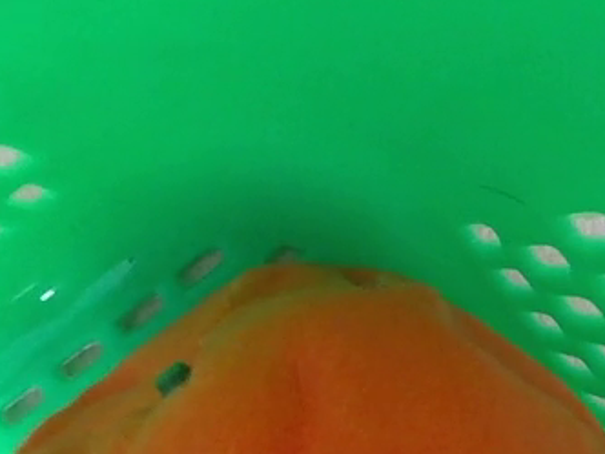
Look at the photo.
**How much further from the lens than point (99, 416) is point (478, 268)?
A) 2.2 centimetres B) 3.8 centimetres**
A) 2.2 centimetres

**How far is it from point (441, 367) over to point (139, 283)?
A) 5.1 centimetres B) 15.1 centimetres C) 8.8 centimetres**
A) 5.1 centimetres

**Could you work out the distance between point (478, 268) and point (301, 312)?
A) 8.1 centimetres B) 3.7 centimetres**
B) 3.7 centimetres

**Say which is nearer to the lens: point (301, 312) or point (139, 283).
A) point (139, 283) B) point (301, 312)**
B) point (301, 312)

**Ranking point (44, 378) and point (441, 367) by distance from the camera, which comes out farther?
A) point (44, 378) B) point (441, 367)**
A) point (44, 378)

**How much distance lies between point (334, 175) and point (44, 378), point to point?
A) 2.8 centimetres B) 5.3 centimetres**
B) 5.3 centimetres

